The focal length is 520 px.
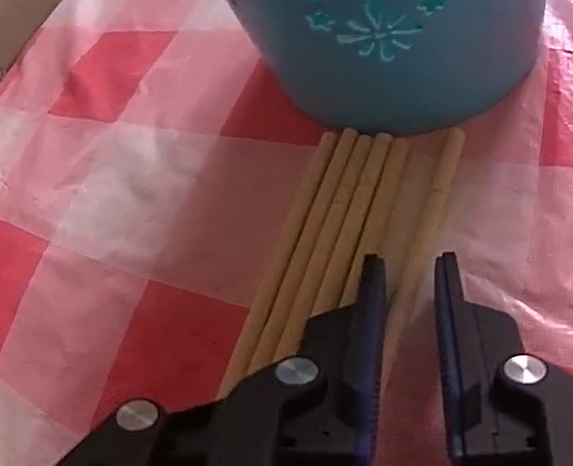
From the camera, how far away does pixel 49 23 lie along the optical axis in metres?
0.277

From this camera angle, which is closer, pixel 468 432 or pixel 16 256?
pixel 468 432

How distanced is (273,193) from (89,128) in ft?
0.342

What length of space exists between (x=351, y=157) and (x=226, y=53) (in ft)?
0.281

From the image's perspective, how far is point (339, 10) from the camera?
112 millimetres

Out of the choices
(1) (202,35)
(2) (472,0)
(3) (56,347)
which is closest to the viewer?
(2) (472,0)

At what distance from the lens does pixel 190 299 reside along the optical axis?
155mm

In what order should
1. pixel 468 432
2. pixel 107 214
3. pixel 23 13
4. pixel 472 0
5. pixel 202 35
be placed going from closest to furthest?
pixel 468 432
pixel 472 0
pixel 107 214
pixel 202 35
pixel 23 13

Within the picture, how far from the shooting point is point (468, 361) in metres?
0.083

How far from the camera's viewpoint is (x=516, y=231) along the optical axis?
0.417ft

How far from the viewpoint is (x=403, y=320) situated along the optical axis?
5.01 inches

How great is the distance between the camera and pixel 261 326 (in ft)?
0.459

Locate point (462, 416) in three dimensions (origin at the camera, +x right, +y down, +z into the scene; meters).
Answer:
(0.026, 0.030, 0.074)

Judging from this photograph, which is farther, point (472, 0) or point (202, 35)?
point (202, 35)

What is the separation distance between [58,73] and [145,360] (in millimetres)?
172

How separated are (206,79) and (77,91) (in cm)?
7.8

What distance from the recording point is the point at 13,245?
197mm

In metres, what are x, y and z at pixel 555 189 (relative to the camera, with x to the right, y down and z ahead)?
(0.073, -0.010, 0.127)

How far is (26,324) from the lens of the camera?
0.174 meters

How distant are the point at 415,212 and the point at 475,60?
1.80 inches

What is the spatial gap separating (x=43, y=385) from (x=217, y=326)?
2.79 inches

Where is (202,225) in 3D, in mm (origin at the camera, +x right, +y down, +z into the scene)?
(-28, -2, 167)
